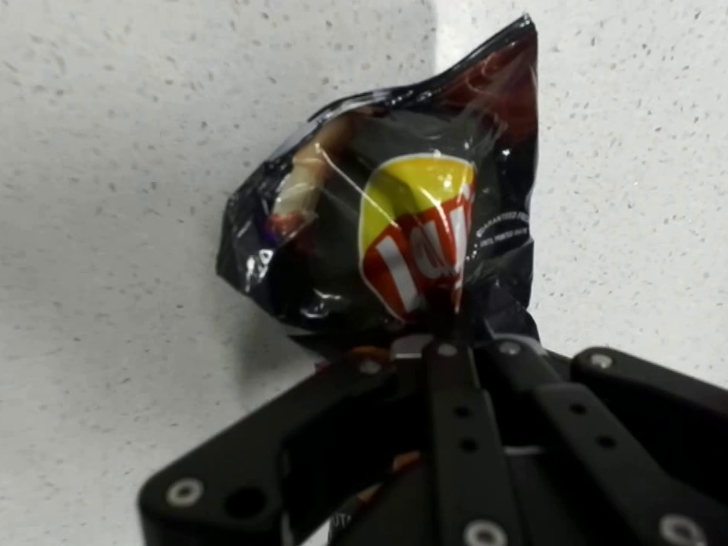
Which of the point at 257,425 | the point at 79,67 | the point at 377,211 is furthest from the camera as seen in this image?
the point at 79,67

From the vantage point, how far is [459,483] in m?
0.079

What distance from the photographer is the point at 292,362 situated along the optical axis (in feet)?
0.899

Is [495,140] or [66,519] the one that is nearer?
[495,140]

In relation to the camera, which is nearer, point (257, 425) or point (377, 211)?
point (257, 425)

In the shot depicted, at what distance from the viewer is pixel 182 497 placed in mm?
84

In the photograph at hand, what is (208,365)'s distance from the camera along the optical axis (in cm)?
26.5

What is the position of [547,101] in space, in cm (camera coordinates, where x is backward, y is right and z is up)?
(-24.6, 8.0, 7.5)

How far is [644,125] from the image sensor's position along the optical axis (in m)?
0.261

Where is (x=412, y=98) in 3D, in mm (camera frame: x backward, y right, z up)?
(-157, 14, 49)

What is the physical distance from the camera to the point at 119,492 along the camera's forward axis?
289mm

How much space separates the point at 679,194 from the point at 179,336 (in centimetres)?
25.4

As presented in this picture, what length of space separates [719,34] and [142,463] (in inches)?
13.32

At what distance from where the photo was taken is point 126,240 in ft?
0.756

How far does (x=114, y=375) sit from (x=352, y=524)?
0.687ft

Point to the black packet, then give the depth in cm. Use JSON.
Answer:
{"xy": [388, 221], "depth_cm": 15.2}

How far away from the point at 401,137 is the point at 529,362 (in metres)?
0.068

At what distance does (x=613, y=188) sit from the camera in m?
0.273
